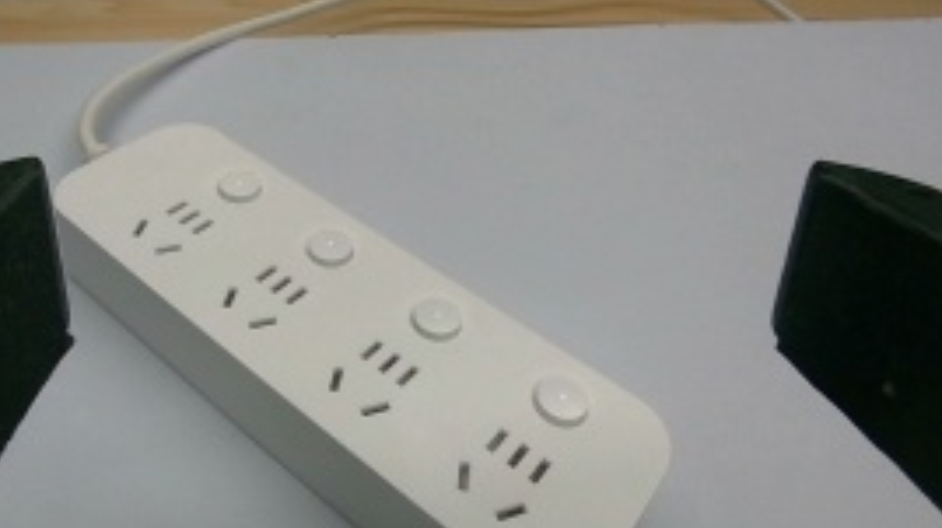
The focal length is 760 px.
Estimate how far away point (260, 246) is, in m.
0.242
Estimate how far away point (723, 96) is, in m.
0.409
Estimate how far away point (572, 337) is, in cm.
26.7
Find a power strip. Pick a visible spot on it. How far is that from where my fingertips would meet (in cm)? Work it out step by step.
Where the fingertips would meet: pixel (432, 237), depth ~ 11.2 cm
Power strip: pixel (358, 344), depth ~ 21.5 cm
Ahead = object depth - fingertip depth = 21.5 - 11.2 = 10.3 cm
Right of the fingertips ~ -1.1 cm
Down from the fingertips ~ 3.2 cm
Total distance = sqrt(ahead**2 + right**2 + down**2) = sqrt(10.3**2 + (-1.1)**2 + 3.2**2) = 10.8 cm
